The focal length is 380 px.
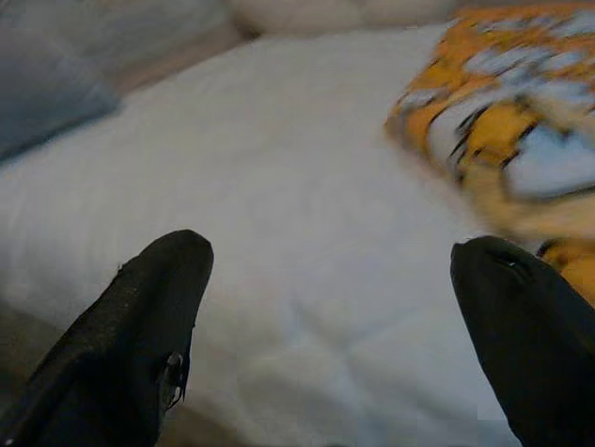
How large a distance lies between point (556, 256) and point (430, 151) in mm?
191

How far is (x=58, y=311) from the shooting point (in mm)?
424

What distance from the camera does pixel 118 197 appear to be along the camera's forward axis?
1.711ft

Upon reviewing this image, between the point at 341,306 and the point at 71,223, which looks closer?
the point at 341,306

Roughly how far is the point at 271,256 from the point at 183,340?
29.1cm

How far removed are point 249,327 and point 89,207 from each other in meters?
0.319

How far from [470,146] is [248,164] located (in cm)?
28.6

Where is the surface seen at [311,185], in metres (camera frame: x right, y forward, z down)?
(0.016, 0.463, -0.044)

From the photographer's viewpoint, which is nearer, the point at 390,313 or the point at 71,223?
the point at 390,313

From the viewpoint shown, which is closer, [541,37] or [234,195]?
[234,195]

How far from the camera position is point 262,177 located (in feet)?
1.636

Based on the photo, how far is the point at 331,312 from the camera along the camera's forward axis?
0.311 meters

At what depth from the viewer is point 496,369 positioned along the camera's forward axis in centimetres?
8.1

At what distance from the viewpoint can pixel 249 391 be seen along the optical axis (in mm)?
308

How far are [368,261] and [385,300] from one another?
4.6 cm

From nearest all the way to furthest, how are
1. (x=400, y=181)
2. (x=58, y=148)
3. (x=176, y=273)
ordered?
(x=176, y=273) → (x=400, y=181) → (x=58, y=148)

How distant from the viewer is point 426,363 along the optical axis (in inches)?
10.47

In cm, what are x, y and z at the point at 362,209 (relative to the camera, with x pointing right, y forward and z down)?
(6.7, 40.6, -1.4)

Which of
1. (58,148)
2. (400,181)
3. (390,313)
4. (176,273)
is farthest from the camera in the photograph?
(58,148)

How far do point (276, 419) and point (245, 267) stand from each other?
133 millimetres

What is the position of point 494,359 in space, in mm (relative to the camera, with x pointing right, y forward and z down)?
(41, 81, 29)

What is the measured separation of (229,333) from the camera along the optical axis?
12.89 inches

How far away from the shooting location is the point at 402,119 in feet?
1.686
